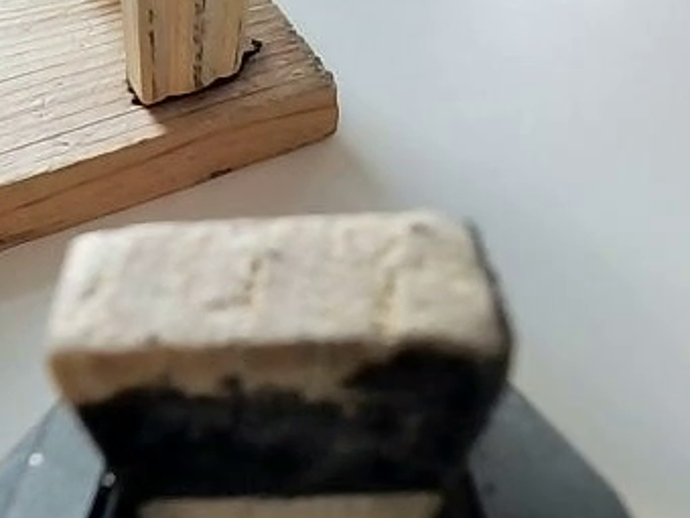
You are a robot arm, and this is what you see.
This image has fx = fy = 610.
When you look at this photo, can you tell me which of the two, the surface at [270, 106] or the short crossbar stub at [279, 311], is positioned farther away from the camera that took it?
surface at [270, 106]
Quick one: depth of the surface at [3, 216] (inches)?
6.2
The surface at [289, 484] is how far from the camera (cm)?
5.9
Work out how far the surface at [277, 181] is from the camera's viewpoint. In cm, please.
18.7
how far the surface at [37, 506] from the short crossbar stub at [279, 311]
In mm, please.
33
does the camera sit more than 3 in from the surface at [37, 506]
no
